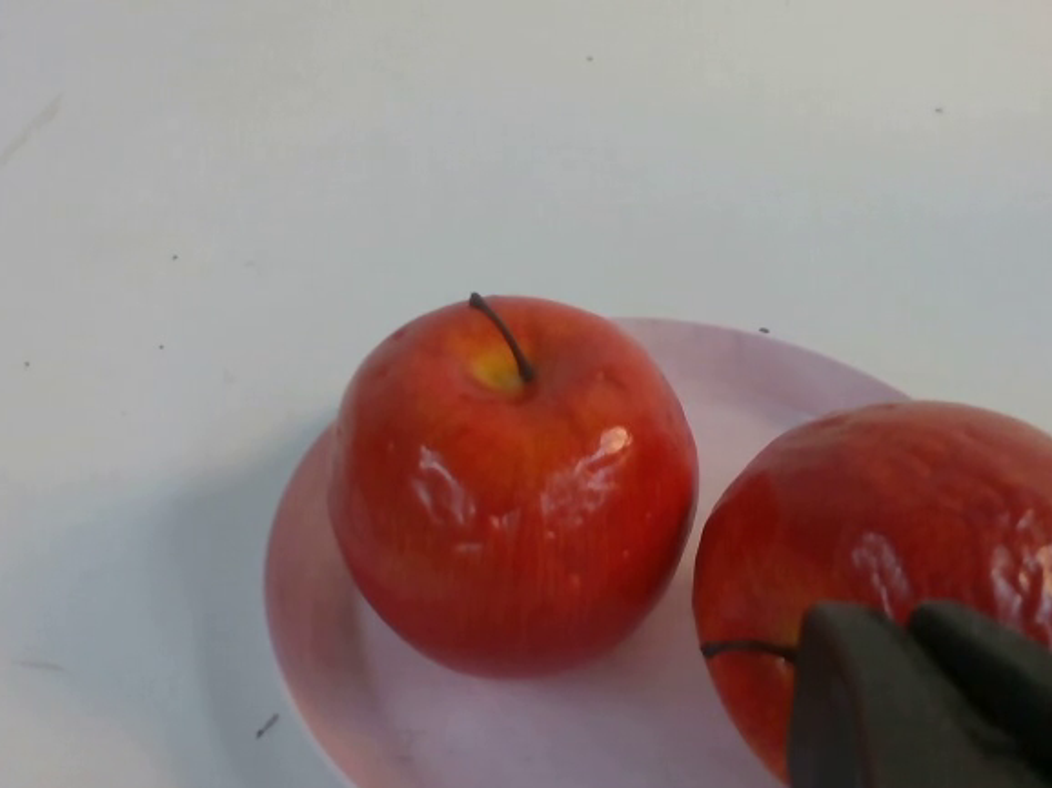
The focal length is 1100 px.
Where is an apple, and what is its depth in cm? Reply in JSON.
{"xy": [515, 477], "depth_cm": 20.6}
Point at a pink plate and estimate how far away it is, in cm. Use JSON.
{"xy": [612, 765], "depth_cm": 23.4}
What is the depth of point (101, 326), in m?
0.345
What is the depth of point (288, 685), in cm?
23.1
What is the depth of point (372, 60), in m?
0.492
